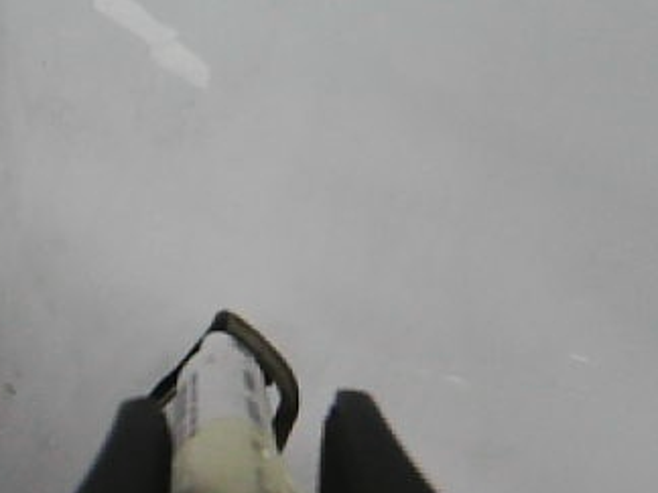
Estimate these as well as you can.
depth to pixel <51, 118>	21.0 centimetres
pixel <191, 392> distance from viewpoint	14.7 centimetres
pixel <366, 3> distance from viewpoint	18.7 centimetres
camera depth of pixel <234, 313>	19.5 centimetres
camera-to-pixel <118, 293> distance	20.3 centimetres
estimated depth of pixel <267, 41>	19.4 centimetres
depth of pixel <252, 305>	19.4 centimetres
